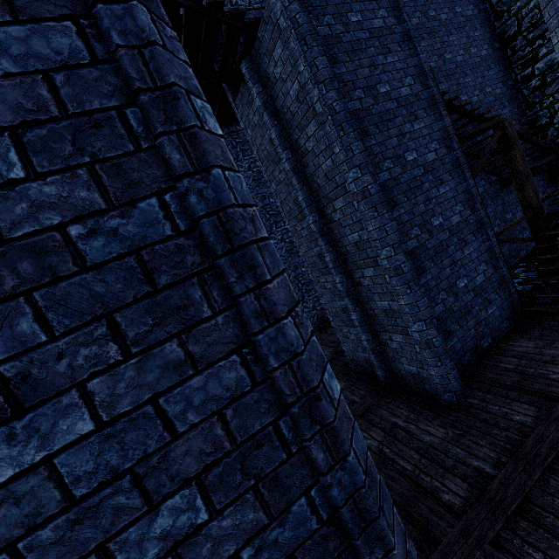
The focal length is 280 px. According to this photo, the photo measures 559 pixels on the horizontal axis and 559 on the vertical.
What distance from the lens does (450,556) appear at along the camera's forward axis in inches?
126

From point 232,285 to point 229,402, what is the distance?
51cm

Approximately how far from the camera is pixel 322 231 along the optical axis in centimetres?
624

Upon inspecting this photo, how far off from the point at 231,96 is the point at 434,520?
932 centimetres

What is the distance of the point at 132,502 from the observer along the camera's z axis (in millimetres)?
1059

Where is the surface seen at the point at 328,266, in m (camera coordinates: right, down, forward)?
(1.15, -0.29, 6.50)

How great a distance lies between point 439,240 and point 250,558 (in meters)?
6.41

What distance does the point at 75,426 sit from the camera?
1015 mm

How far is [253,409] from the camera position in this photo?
1249 millimetres

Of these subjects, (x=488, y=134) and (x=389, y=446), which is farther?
(x=488, y=134)

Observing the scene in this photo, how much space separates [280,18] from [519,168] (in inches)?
281

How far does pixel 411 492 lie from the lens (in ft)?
13.3

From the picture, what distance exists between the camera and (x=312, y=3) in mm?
5344

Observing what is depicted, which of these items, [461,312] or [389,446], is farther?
[461,312]

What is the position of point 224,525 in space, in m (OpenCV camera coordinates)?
(-0.23, 1.03, 1.17)

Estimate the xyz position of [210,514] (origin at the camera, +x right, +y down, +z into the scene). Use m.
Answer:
(-0.28, 0.97, 1.15)

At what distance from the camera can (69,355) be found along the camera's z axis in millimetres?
1023

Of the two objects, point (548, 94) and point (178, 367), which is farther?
point (548, 94)

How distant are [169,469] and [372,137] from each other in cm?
622

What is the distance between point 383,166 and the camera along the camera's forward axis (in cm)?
566

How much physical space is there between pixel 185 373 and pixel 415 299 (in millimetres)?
4816

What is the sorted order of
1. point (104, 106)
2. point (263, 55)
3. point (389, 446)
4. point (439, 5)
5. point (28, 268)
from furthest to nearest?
point (439, 5), point (263, 55), point (389, 446), point (104, 106), point (28, 268)

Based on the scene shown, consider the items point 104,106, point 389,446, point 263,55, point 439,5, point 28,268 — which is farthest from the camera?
point 439,5
